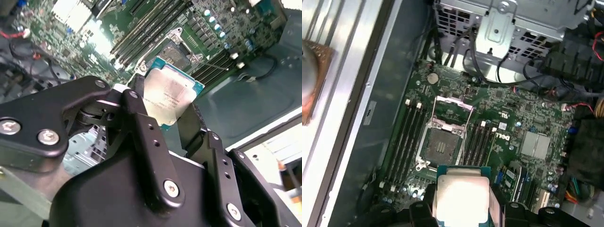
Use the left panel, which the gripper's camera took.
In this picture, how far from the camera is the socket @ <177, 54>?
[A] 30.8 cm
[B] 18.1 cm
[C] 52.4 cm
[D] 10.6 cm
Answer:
[A] 30.8 cm
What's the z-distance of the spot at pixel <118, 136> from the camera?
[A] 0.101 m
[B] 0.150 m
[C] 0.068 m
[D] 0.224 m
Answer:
[A] 0.101 m
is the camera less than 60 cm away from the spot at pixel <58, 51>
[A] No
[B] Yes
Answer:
[B] Yes
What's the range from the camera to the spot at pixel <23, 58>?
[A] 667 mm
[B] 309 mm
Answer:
[B] 309 mm
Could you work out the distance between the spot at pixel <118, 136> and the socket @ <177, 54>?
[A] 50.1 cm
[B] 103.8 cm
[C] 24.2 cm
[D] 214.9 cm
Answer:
[C] 24.2 cm
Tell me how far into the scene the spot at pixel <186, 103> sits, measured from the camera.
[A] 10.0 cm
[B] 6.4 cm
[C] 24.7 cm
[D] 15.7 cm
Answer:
[D] 15.7 cm
